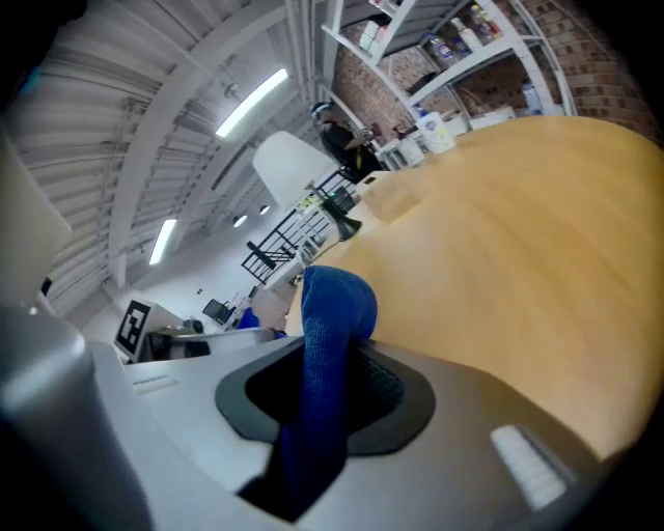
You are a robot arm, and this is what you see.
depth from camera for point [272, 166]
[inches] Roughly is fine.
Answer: 14 inches
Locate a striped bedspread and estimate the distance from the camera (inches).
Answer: not found
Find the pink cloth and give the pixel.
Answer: pink cloth not found
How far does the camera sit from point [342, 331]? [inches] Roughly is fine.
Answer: 4 inches
